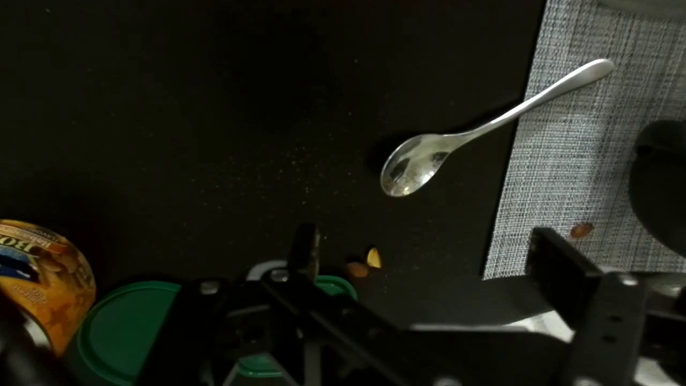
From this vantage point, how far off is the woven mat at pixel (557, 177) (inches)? 11.4 inches
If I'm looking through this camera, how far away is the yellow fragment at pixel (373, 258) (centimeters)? 27.9 centimeters
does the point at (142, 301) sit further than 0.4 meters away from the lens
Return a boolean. false
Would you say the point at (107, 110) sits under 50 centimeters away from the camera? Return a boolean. true
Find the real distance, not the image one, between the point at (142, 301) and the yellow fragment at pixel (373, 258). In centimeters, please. 15.6 centimeters
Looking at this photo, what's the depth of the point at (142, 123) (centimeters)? 21.5 centimeters
